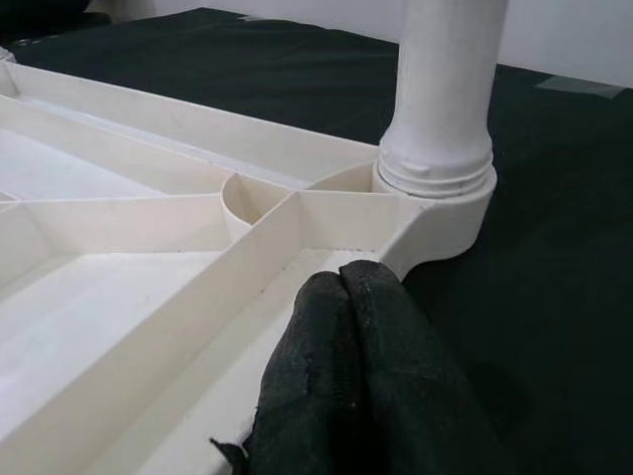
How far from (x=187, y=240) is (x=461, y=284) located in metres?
0.140

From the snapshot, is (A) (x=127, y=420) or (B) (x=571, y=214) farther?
(B) (x=571, y=214)

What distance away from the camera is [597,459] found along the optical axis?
0.441 ft

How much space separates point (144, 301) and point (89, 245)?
5.4 centimetres

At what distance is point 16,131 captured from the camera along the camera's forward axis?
340 mm

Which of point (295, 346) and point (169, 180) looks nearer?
point (295, 346)

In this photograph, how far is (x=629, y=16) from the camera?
0.374 meters

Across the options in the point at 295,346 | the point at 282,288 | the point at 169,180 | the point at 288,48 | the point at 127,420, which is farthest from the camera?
the point at 288,48

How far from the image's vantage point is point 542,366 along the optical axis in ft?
0.530

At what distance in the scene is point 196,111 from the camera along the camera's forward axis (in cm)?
28.7

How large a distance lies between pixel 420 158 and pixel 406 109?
0.071 feet

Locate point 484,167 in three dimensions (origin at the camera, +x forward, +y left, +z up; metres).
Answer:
(0.182, -0.075, 0.032)

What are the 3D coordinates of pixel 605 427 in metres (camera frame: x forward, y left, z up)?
(0.142, -0.102, -0.067)

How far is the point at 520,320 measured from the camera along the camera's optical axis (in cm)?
17.8

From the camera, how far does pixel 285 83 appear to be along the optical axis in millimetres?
423

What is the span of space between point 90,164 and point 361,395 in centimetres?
30.0

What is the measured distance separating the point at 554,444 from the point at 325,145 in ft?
0.576

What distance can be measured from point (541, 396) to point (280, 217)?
0.128m

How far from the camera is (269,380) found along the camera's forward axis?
64 mm

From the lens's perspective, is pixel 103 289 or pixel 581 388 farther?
pixel 103 289

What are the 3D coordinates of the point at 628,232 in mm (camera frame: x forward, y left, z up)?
(217, -168, 3)

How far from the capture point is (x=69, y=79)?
358mm

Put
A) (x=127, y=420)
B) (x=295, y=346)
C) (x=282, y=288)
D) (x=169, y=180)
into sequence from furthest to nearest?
(x=169, y=180), (x=282, y=288), (x=127, y=420), (x=295, y=346)
